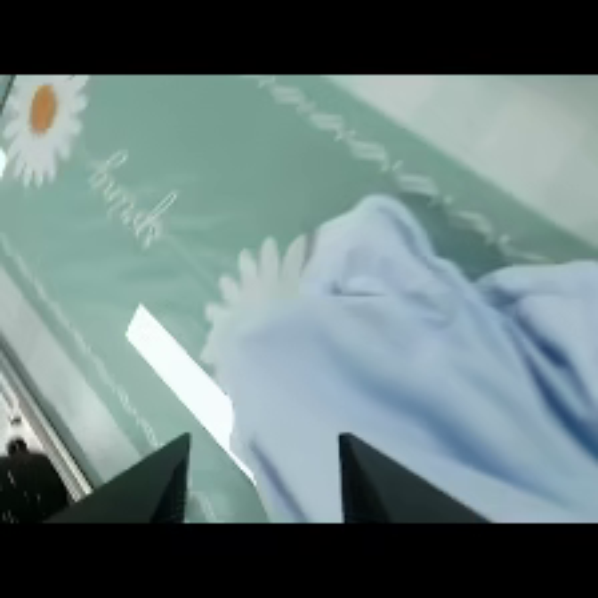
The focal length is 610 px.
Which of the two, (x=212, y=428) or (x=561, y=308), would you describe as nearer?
(x=561, y=308)

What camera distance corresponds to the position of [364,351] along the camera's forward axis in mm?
313

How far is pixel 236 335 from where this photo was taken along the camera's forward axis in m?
0.382

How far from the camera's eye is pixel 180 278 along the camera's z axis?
42.4 cm

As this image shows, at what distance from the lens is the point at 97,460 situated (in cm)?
48.9

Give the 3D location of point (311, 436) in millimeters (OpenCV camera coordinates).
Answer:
(28, 57, 336)

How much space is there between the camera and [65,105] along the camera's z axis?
0.519 m

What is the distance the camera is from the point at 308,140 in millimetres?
353

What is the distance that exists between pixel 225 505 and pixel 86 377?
6.87 inches

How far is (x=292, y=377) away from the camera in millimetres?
344

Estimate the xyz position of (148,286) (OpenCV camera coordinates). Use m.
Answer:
(-0.082, -0.033, 0.447)

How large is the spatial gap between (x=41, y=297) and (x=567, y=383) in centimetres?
43.1

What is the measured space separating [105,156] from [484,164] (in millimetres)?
305

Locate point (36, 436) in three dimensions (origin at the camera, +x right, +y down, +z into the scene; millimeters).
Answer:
(-201, 94, 549)

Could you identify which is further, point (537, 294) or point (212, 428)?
point (212, 428)

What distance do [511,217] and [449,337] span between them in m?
0.061

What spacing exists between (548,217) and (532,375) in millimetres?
69

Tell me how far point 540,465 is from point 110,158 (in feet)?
1.222

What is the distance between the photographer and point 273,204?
1.216 ft

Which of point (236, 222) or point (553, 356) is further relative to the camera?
point (236, 222)

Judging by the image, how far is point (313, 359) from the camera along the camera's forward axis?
33.5 centimetres
